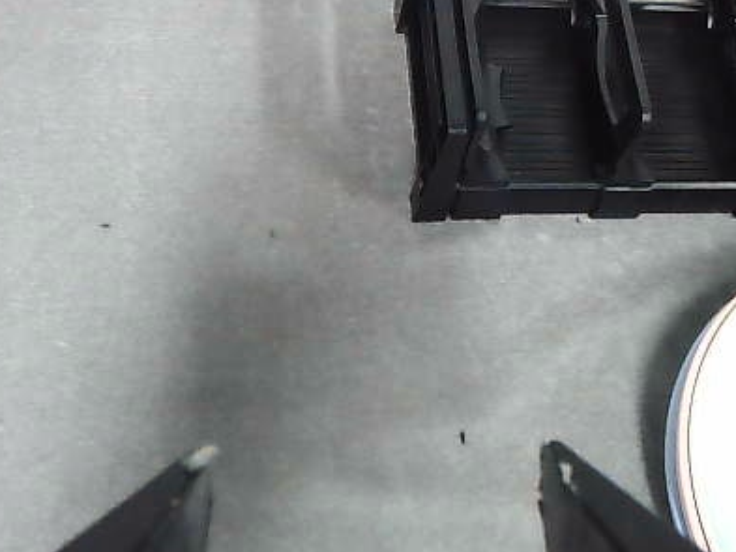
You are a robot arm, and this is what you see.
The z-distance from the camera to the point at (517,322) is three hundred eighty-three millimetres.
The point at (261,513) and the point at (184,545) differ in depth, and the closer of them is the point at (184,545).
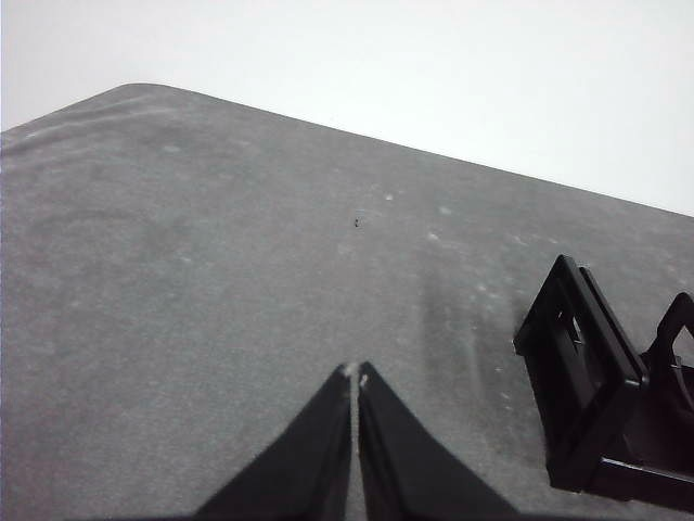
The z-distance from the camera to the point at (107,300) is three hundred nine millimetres.
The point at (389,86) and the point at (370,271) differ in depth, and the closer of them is the point at (370,271).
